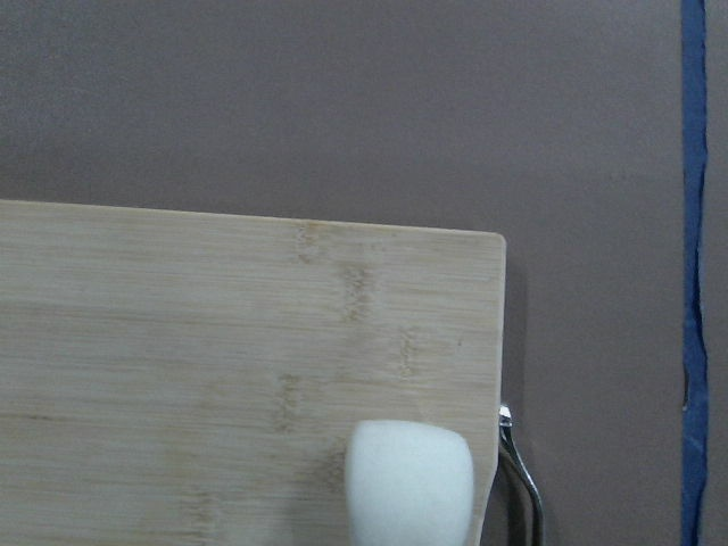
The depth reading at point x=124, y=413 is 18 cm.
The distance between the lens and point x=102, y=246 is 18 cm.
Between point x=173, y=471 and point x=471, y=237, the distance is 13 cm.
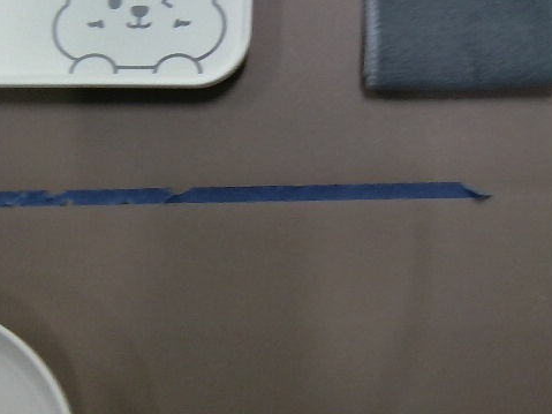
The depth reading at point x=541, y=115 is 31 cm.
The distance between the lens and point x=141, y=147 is 34 cm.
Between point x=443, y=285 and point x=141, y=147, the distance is 20 cm.
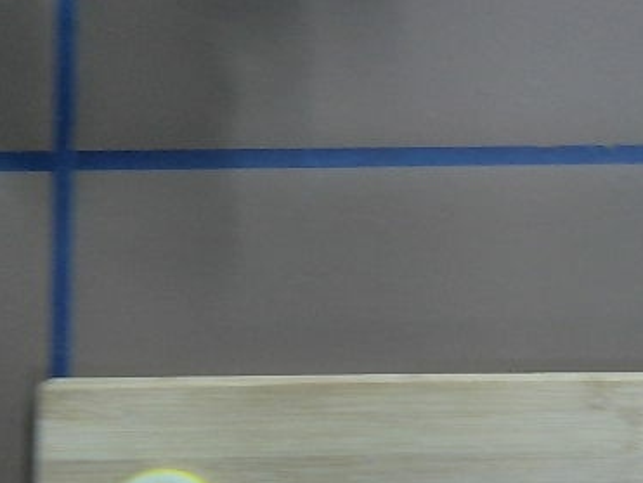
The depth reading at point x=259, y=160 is 41 cm.
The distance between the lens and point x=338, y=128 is 40 cm.
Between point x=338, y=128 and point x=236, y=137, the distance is 5 cm.
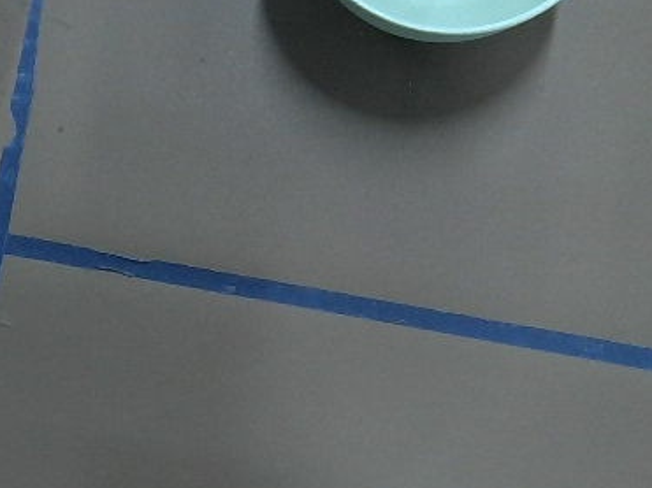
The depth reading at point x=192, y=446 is 37 cm.
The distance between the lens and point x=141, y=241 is 37 cm.
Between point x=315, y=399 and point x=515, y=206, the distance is 13 cm.
